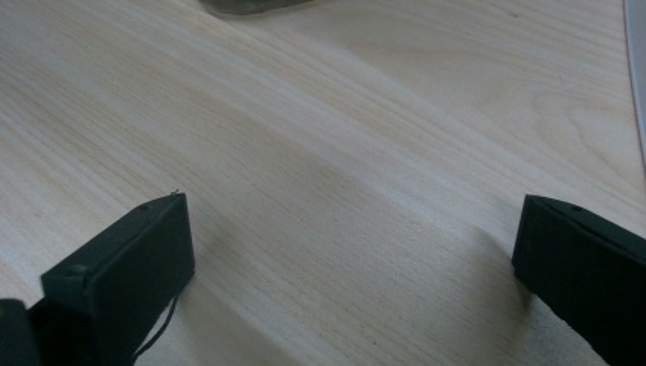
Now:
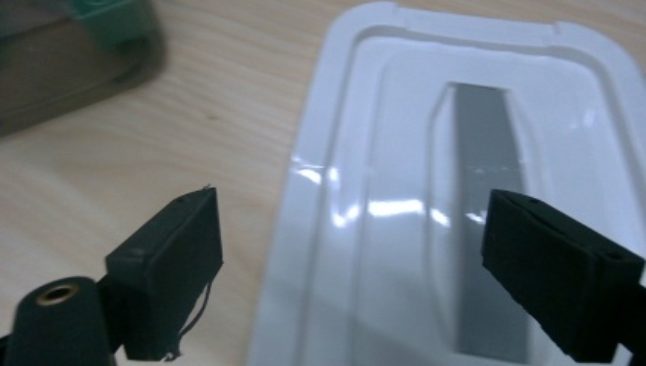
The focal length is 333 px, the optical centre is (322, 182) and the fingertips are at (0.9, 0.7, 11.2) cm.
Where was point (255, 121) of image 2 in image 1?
[569, 23]
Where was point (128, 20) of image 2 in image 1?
out of view
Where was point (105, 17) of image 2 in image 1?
out of view
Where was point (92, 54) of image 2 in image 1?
out of view
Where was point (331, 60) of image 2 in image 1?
out of view
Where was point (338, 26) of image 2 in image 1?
out of view
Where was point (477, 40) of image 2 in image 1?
out of view
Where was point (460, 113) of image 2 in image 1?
out of view
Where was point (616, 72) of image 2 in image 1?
out of view
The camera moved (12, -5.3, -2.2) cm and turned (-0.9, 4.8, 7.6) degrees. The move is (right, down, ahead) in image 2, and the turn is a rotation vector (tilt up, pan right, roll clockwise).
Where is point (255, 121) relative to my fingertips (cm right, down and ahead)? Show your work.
Match in image 1: (569, 23)
Lens distortion: small
With the camera's turn undone = (569, 23) rotated by (0.9, -4.8, -7.6) degrees = (508, -3)
Parallax in x = 508 - 255 = 253 px
Pixels from centre = 508 - 322 = 186 px
Depth = (focal length × move right - pixels from centre × move ahead) / parallax = (333 × 12 - 186 × (-2.2)) / 253 = (3996 - (-409.2)) / 253 = 4405.2 / 253 = 17.4 cm
Right of the camera = (x - centre x) × depth / focal length = (255 - 322) × 17.4 / 333 = -3.5 cm
Down from the camera = (y - centre y) × depth / focal length = (121 - 182) × 17.4 / 333 = -3.2 cm
Offset = (right, down, depth) - fingertips = (-3.5, -3.2, 17.4) - (0.9, 0.7, 11.2) = (-4.4, -3.9, 6.2) cm
Would the fingertips close on that exact spot? no
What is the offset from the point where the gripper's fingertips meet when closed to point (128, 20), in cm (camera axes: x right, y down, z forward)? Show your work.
Match in image 1: out of view, so can't triangulate
Estimated depth ≈ 17.8 cm
Right of the camera ≈ -10.5 cm
Down from the camera ≈ -8.8 cm
Offset = (right, down, depth) - fingertips = (-10.5, -8.8, 17.8) - (0.9, 0.7, 11.2) = (-11.4, -9.5, 6.6) cm
Would the fingertips close on that exact spot? no
